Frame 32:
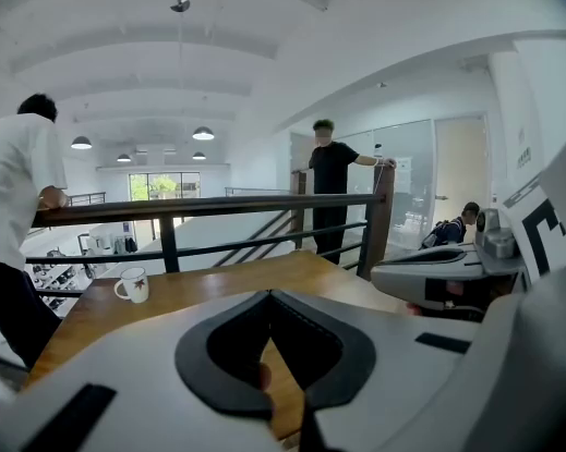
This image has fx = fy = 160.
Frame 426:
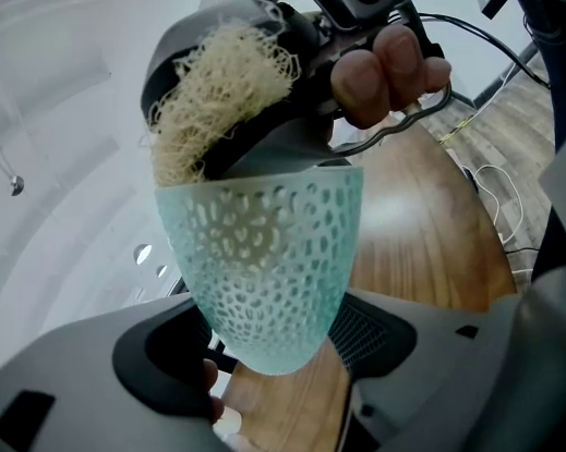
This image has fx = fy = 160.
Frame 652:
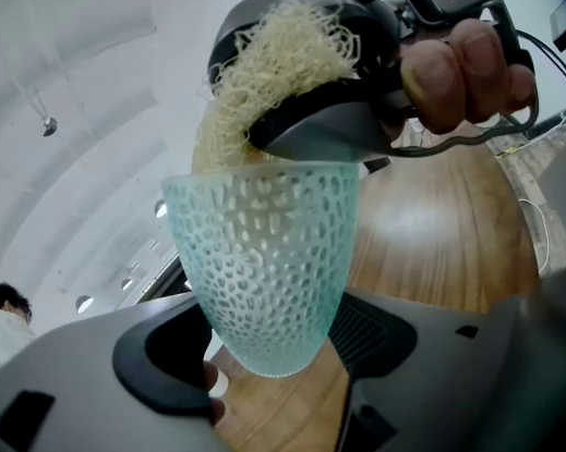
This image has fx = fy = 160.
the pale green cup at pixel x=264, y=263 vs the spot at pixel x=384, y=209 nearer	The pale green cup at pixel x=264, y=263
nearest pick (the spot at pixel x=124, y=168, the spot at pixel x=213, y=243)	The spot at pixel x=213, y=243
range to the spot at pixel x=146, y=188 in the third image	3.03 m
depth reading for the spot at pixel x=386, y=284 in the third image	0.25 m
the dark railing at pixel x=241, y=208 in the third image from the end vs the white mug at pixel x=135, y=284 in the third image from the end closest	The white mug
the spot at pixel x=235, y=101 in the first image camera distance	3.17 m
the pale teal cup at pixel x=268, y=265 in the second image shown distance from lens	0.05 m
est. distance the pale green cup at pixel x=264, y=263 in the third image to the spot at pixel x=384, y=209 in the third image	0.41 m
